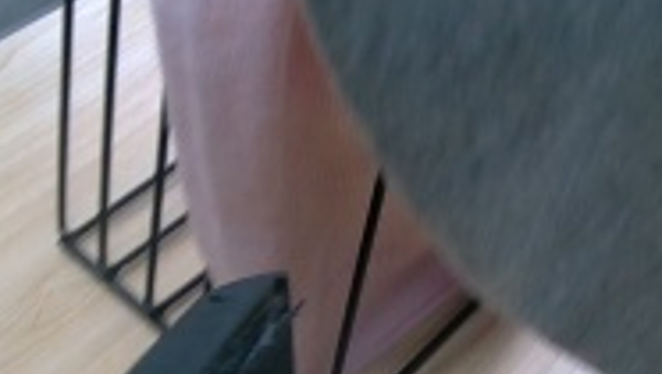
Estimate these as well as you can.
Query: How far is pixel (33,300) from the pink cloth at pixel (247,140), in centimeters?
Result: roughly 17.5cm
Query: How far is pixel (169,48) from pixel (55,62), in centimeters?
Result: roughly 27.9cm
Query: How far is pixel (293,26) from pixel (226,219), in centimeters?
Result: roughly 6.0cm
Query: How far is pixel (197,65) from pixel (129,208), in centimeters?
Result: roughly 18.5cm
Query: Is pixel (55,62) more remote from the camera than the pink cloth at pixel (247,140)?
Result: Yes
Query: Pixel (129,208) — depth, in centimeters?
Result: Depth: 35.9cm.
